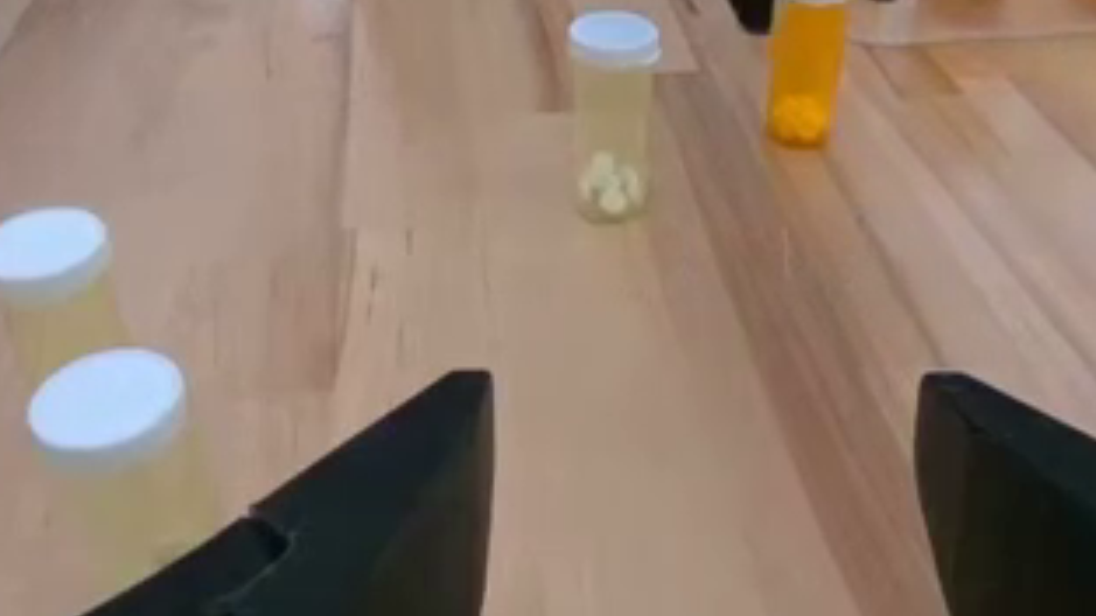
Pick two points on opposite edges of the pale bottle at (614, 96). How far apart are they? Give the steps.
Physical size ≈ 6.7 cm
Edges: (614, 12), (614, 218)
Apparent size = 218 − 12 = 206 px
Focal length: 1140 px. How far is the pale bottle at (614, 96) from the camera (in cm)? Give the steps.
Distance from the camera = focal length × physical size / apparent size = 1140 × 6.7 / 206 = 37.1 cm
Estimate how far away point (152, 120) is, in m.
0.416
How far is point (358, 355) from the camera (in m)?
0.313
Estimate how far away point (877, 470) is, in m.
0.281
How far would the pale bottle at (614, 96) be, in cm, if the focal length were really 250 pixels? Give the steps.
Distance from the camera = focal length × physical size / apparent size = 250 × 6.7 / 206 = 8.1 cm
